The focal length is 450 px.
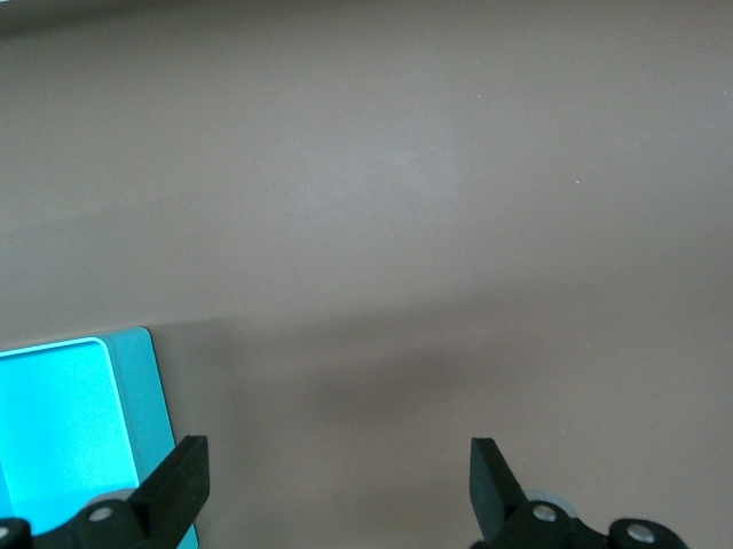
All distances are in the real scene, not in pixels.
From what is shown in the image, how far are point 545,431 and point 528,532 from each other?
19.97 inches

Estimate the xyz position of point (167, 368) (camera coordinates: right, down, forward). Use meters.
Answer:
(-0.250, 0.111, 0.547)

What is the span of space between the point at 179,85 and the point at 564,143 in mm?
453

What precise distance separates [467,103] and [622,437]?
452 millimetres

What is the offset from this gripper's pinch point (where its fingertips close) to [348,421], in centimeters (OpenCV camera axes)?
(-1.6, 11.5, 38.8)

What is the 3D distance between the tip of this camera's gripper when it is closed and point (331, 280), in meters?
0.377

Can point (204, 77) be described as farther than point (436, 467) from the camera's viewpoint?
No

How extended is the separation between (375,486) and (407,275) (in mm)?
273

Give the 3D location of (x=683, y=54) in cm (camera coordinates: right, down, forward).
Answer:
(35.8, -25.8, 50.3)

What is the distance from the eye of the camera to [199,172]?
0.522 meters

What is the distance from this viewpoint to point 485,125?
0.514m

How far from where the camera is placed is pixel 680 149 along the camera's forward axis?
1.688ft

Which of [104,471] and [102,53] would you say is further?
[104,471]

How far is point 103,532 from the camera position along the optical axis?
97 millimetres

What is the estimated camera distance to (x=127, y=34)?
507mm

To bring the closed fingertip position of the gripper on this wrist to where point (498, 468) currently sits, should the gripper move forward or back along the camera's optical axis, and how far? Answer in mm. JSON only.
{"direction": "back", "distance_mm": 37}

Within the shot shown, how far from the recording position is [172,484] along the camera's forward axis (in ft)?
0.401

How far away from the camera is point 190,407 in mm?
552

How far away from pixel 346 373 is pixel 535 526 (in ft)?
1.493

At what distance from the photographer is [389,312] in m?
0.538

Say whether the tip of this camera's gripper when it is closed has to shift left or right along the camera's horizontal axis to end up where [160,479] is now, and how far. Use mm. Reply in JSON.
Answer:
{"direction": "left", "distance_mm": 47}

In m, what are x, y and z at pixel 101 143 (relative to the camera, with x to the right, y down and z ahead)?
(-0.318, -0.161, 0.520)

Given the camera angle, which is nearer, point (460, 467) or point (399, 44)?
point (399, 44)

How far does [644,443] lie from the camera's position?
21.72 inches

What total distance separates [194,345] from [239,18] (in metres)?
0.389
